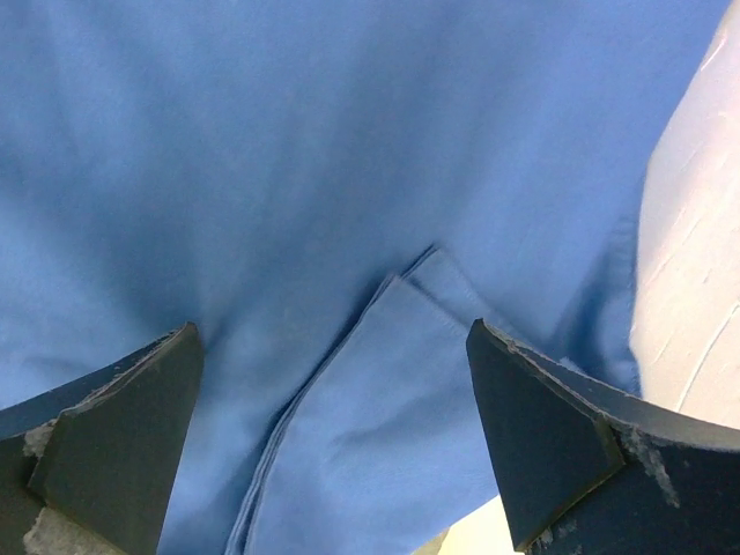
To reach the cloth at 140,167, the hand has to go left.
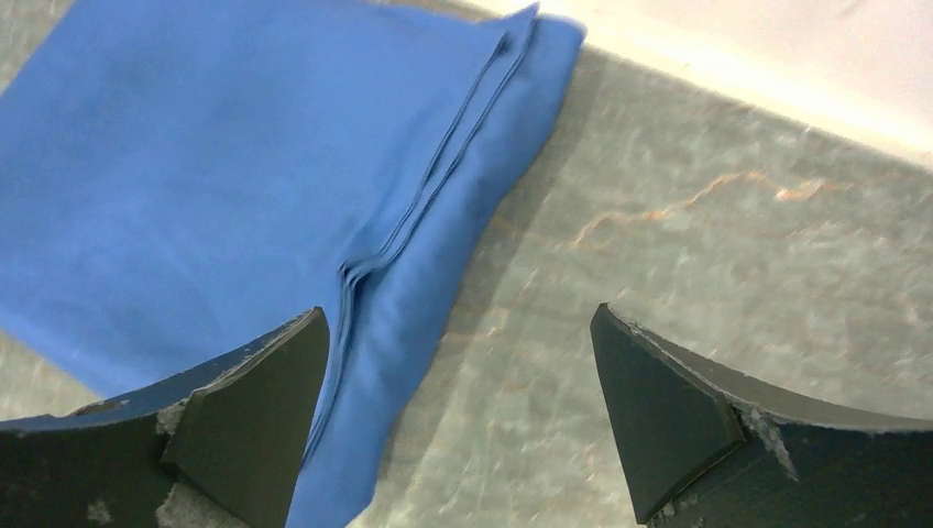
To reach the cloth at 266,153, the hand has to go left.
